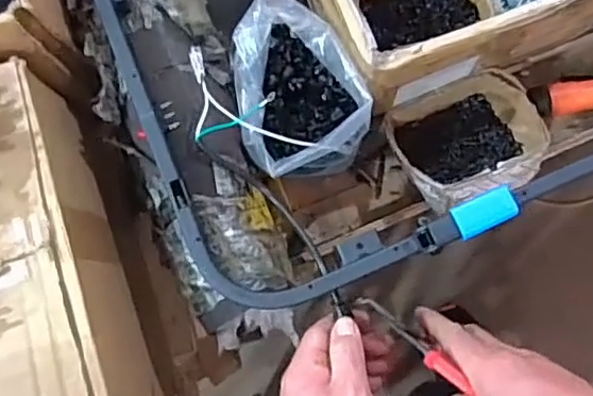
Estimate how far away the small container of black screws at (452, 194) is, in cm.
78.7
